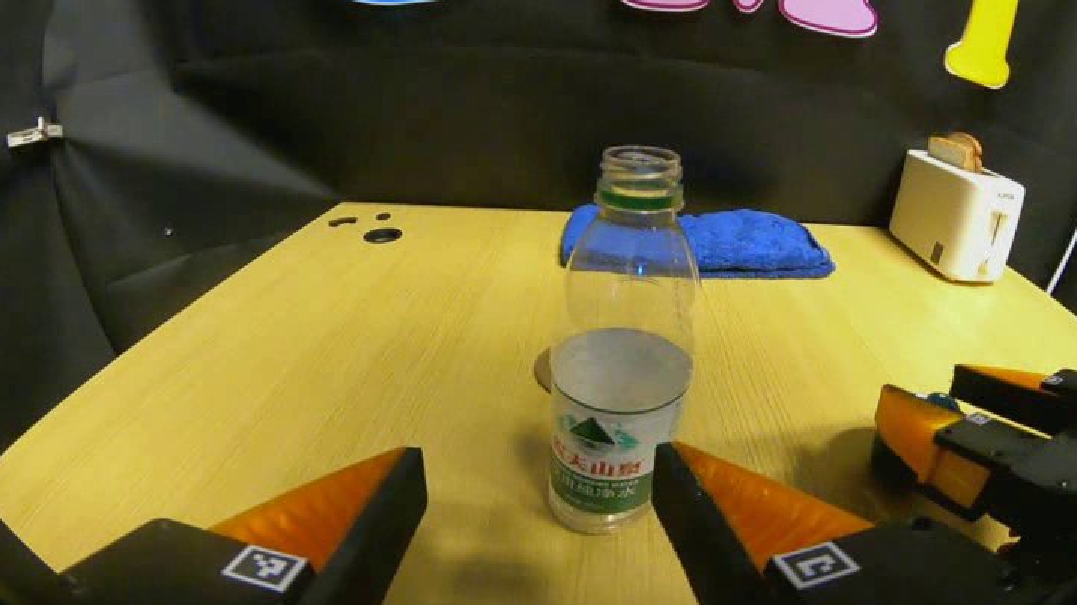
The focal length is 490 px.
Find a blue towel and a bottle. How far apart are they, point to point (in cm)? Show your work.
Blue towel: at (749, 244), depth ≈ 56.0 cm
Bottle: at (621, 345), depth ≈ 17.1 cm
Difference in the image plane ≈ 22.1 cm
Depth difference = 56.0 − 17.1 = 38.9 cm
Total distance = √(difference in the image plane² + depth difference²) = √(22.1² + 38.9²) = 44.7 cm
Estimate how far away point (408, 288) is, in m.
0.51
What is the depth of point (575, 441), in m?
0.19
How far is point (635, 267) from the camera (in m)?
0.16
